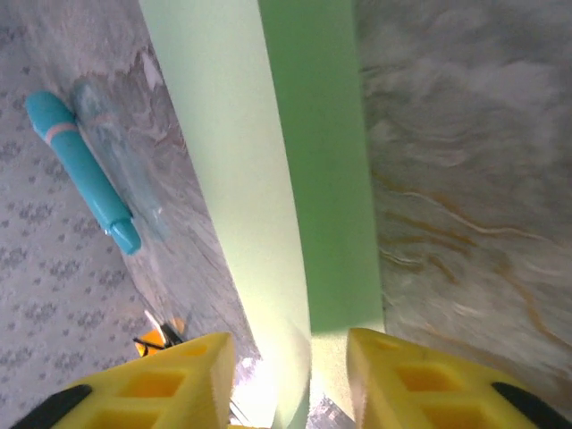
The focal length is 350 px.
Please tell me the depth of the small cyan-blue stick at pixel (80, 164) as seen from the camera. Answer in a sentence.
Along the camera's viewing axis, the small cyan-blue stick at pixel (80, 164) is 38.7 cm out.

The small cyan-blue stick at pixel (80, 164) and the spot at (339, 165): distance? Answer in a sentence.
Going straight from the small cyan-blue stick at pixel (80, 164) to the spot at (339, 165) covers 38.8 cm.

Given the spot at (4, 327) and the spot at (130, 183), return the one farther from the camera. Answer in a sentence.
Of the spot at (4, 327) and the spot at (130, 183), the one with the larger depth is the spot at (4, 327).

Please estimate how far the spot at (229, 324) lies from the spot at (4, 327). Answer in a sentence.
The distance from the spot at (229, 324) to the spot at (4, 327) is 59.0 cm.

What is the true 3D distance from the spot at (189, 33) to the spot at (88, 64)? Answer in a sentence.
Measured in 3D, the distance from the spot at (189, 33) to the spot at (88, 64) is 20.1 cm.

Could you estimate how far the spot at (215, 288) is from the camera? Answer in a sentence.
The spot at (215, 288) has a depth from the camera of 23.6 cm.

